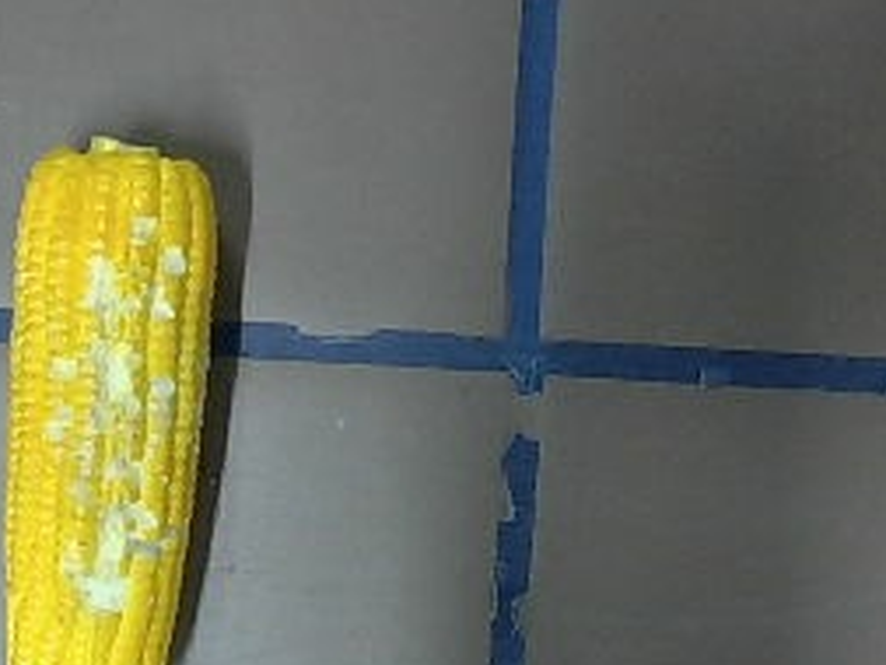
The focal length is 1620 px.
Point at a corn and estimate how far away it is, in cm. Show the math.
Location: (113, 229)
Endpoints: (9, 480), (194, 491)
Apparent size = √((194 − 9)² + (491 − 480)²) = 185 px
Physical size ≈ 4.7 cm
Distance = focal length × physical size / apparent size = 1620 × 4.7 / 185 = 41.2 cm
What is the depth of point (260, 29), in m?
0.44
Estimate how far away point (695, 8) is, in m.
0.44
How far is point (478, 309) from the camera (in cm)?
44.7
